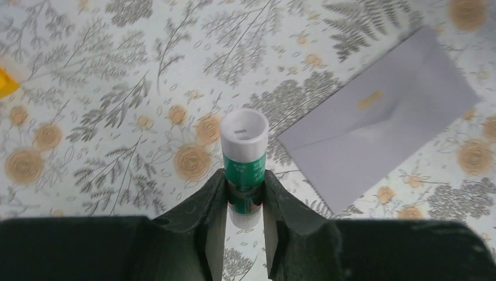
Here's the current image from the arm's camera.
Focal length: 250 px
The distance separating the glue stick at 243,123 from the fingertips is 5.7 cm.
